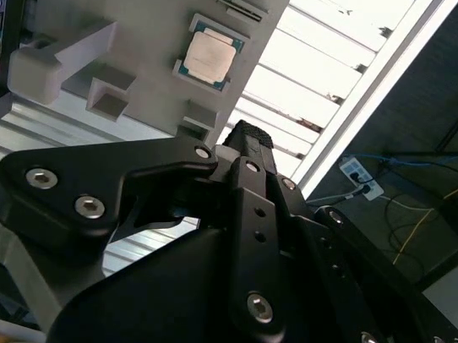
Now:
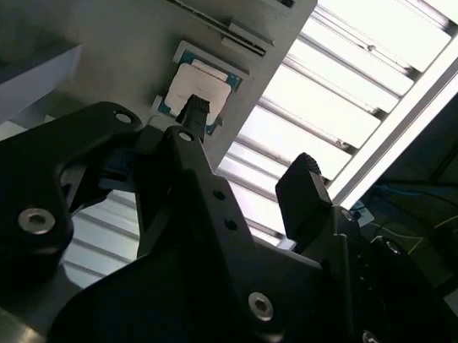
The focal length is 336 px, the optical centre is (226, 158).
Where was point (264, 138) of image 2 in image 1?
[265, 93]
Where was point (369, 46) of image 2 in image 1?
[348, 11]
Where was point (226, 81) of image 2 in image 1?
[231, 45]
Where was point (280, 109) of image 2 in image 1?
[277, 67]
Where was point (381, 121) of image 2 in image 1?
[362, 74]
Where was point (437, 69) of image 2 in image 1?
[404, 28]
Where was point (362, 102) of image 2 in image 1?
[344, 59]
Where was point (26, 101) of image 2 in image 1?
[82, 63]
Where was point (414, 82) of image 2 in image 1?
[386, 39]
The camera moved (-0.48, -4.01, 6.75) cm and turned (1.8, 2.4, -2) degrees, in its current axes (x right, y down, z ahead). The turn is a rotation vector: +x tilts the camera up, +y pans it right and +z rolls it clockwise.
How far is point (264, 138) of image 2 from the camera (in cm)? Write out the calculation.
In image 1: (265, 93)
Lens distortion: small
Corrected for the turn = (265, 93) rotated by (-1.8, -2.4, 2) degrees = (253, 105)
Parallax in y = 105 − 138 = -33 px
Pixels from centre = 105 − 158 = -53 px
Depth = (focal length × move down − pixels from centre × move ahead) / parallax = (336 × (-4.01) − (-53) × 6.75) / (-33) = (-1347.36 − (-357.75)) / (-33) = -989.61 / (-33) = 30.0 cm
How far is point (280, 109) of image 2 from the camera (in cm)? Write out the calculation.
In image 1: (277, 67)
Lens distortion: small
Corrected for the turn = (277, 67) rotated by (-1.8, -2.4, 2) degrees = (265, 80)
Parallax in y = 80 − 109 = -29 px
Pixels from centre = 80 − 158 = -78 px
Depth = (focal length × move down − pixels from centre × move ahead) / parallax = (336 × (-4.01) − (-78) × 6.75) / (-29) = (-1347.36 − (-526.5)) / (-29) = -820.86 / (-29) = 28.3 cm
